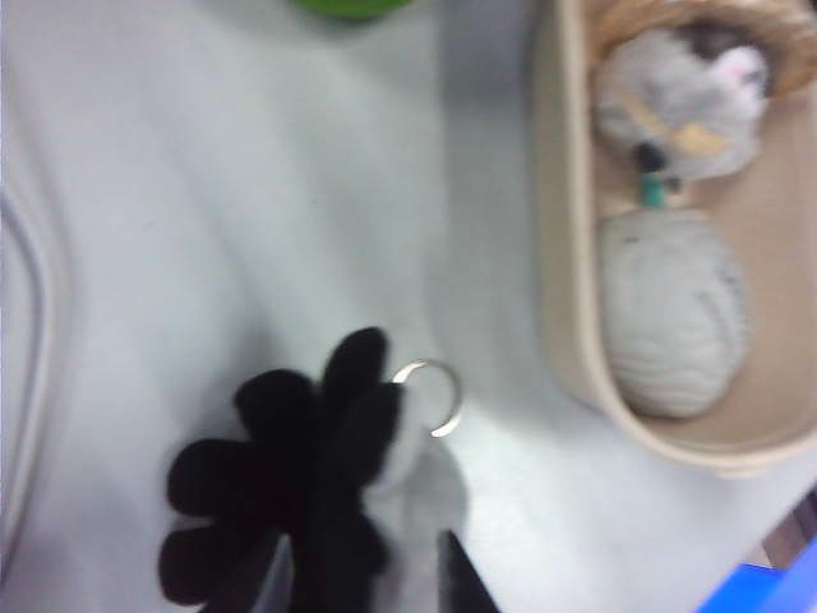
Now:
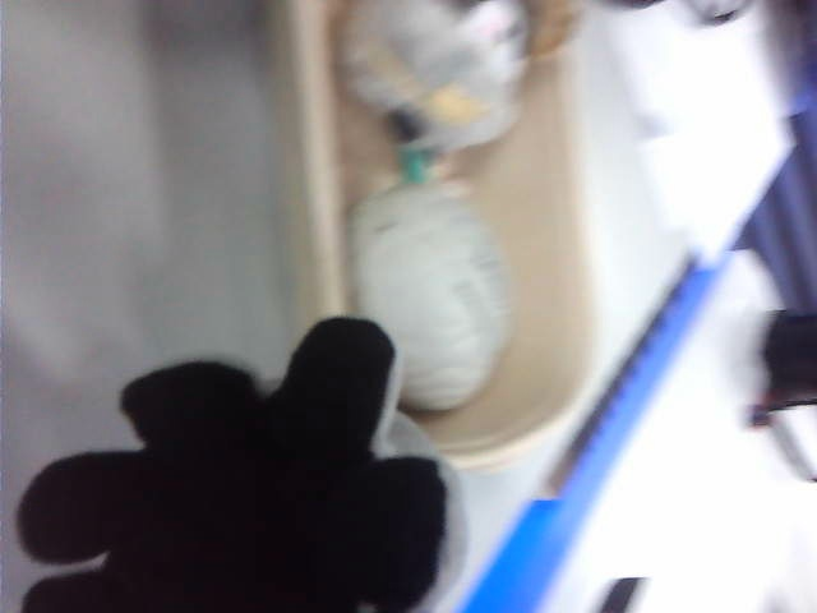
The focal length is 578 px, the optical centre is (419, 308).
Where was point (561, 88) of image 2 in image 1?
[808, 121]
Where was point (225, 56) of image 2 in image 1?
[499, 112]
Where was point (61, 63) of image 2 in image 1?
[390, 122]
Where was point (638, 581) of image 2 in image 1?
out of view
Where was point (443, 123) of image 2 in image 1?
[687, 154]
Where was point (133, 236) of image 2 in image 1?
[427, 248]
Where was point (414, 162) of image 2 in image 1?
[653, 194]
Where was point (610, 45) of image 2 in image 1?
out of view
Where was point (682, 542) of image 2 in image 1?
out of view
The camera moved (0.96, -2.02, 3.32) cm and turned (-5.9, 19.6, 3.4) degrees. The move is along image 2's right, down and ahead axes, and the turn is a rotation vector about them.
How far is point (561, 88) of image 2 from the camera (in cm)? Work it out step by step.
In image 1: (808, 121)
Lens distortion: small
With the camera's turn undone = (808, 121) rotated by (5.9, -19.6, -3.4) degrees = (564, 70)
Parallax in y = 70 − 88 = -18 px
Pixels from centre = 70 − 308 = -238 px
Depth = (focal length × move down − pixels from centre × move ahead) ÷ parallax = (578 × (-2.02) − (-238) × 3.32) ÷ (-18) = (-1167.56 − (-790.16)) ÷ (-18) = -377.4 ÷ (-18) = 21.0 cm
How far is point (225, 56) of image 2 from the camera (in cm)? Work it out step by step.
In image 1: (499, 112)
Lens distortion: small
With the camera's turn undone = (499, 112) rotated by (5.9, -19.6, -3.4) degrees = (284, 40)
Parallax in x = 284 − 225 = 59 px
Pixels from centre = 284 − 419 = -135 px
Depth = (focal length × move right − pixels from centre × move ahead) ÷ parallax = (578 × 0.96 − (-135) × 3.32) ÷ 59 = (554.88 − (-448.2)) ÷ 59 = 1003.08 ÷ 59 = 17.0 cm
